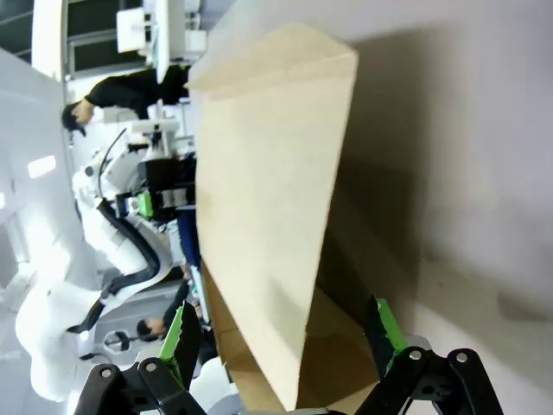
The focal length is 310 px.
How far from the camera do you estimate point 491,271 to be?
0.395 feet

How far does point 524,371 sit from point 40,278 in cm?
387.2

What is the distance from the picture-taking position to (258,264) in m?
0.182

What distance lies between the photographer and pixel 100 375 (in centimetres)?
9.4

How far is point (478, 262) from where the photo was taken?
0.127 meters

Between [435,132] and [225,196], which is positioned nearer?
[435,132]

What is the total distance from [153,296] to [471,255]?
5563 mm

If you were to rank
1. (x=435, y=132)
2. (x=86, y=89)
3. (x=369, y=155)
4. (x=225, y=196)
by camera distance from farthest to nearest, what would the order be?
(x=86, y=89) > (x=225, y=196) > (x=369, y=155) > (x=435, y=132)

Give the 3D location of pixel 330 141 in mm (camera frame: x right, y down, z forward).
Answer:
(20, -28, 115)

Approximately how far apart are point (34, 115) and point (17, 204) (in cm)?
139.2

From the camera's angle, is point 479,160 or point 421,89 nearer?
point 479,160

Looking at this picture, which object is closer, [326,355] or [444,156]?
[444,156]

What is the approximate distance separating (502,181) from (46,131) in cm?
496.4

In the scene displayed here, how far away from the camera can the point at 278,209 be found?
0.509 feet

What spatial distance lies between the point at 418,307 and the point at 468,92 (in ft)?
0.407

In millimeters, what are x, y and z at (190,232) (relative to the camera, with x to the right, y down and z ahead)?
(-150, 29, 536)

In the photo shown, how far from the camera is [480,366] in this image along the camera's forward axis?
8.5 centimetres

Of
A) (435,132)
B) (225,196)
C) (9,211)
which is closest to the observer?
(435,132)

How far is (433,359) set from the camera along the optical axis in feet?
0.331

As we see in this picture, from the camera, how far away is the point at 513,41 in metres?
0.084

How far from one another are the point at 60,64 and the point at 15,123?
227.2 centimetres

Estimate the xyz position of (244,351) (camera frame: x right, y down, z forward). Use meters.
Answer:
(-0.046, 0.194, 0.419)

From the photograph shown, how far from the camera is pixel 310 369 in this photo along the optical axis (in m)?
0.186
